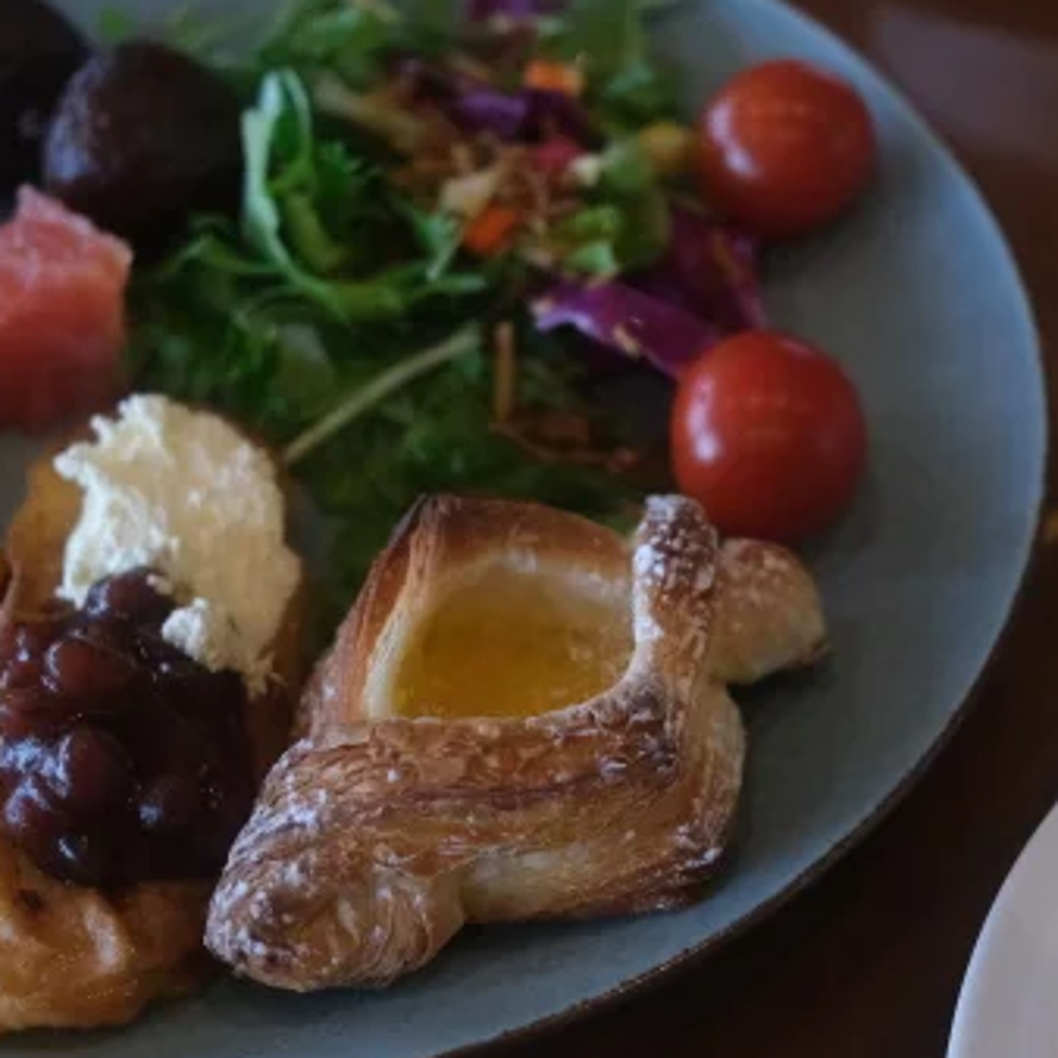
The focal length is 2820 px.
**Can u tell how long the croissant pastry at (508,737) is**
about 86 mm

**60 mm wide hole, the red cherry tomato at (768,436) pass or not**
yes

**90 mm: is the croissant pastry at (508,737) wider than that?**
no

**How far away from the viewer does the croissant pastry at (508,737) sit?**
about 348 mm

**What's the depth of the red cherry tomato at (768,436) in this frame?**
about 392 mm

